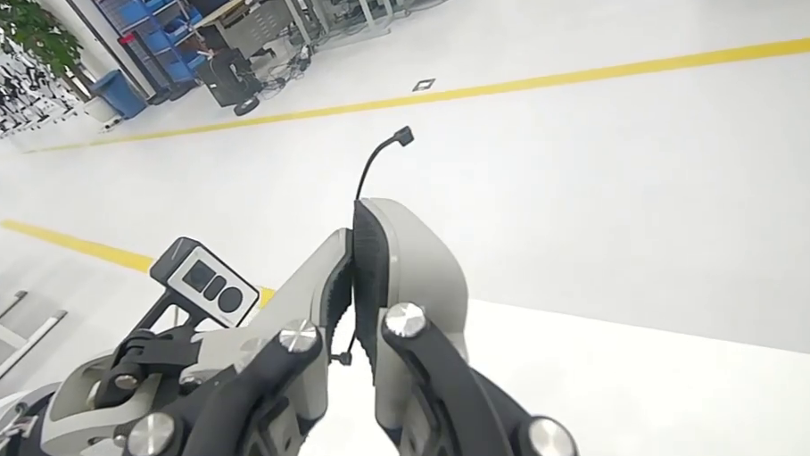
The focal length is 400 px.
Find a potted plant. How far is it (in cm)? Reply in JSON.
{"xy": [5, 4], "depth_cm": 419.4}
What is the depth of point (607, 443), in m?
0.340
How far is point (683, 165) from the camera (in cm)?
130.2
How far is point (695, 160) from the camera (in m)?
1.296
